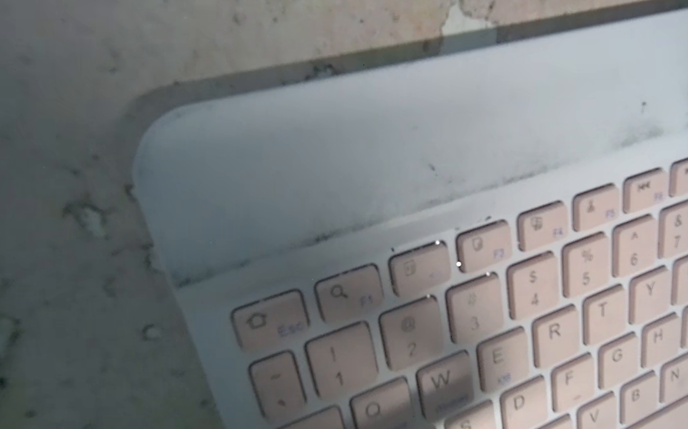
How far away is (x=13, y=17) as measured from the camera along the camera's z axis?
0.070 m

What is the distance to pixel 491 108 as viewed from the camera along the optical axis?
0.283 ft

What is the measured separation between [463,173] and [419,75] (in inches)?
0.85

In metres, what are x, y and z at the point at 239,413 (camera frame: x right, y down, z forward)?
(-0.020, 0.038, 0.090)

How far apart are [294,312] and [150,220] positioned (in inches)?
1.20

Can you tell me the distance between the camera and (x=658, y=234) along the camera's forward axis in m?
0.103

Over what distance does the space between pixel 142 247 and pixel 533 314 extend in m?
0.087

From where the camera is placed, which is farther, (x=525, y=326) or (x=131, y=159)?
(x=525, y=326)

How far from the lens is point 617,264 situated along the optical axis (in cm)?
10.3

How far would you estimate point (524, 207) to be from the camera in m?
0.093

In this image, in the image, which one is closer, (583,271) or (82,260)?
(82,260)

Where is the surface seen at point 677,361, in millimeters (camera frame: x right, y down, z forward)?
(105, 44, 118)

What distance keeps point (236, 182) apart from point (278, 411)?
46mm

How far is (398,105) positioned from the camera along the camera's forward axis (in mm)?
83

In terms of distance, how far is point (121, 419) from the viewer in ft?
0.292

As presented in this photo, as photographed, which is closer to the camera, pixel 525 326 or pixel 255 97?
pixel 255 97

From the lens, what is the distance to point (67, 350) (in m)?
0.084

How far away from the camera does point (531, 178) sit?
9.2 centimetres

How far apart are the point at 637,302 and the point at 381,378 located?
0.076 meters

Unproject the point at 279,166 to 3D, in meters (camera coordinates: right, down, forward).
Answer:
(-0.011, -0.008, 0.081)

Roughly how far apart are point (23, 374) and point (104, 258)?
24 millimetres
